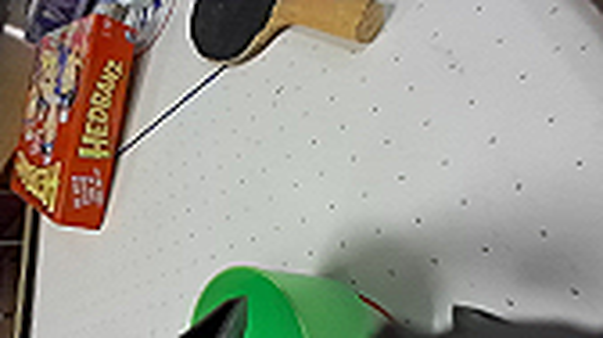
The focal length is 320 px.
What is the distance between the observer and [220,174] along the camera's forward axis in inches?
11.61

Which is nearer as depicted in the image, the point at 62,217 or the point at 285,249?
the point at 285,249

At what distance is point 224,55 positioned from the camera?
1.005 ft

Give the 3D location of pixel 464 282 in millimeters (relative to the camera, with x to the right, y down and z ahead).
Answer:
(81, 56, 160)

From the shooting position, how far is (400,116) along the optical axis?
0.650 feet

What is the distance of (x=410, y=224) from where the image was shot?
18.2cm

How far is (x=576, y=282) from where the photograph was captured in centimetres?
13.5

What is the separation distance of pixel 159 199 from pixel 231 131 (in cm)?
12.4

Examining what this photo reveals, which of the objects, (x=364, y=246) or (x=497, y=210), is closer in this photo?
(x=497, y=210)

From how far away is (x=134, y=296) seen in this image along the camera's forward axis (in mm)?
344

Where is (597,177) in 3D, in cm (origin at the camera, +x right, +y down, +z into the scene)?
(12.6, 0.4, 13.7)

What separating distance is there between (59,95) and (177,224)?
0.277m

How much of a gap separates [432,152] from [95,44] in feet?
1.327

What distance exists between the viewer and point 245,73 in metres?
0.299

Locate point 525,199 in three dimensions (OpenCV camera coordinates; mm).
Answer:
(105, 14, 151)

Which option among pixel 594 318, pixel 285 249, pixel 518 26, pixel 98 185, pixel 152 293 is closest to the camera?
pixel 594 318

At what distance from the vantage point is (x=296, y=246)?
0.748 feet

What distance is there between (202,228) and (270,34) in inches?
7.18

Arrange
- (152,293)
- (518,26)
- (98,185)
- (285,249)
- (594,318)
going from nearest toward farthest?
(594,318) → (518,26) → (285,249) → (152,293) → (98,185)

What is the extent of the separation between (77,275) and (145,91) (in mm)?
266

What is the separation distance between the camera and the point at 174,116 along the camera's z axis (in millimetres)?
363

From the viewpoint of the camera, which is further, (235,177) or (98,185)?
(98,185)
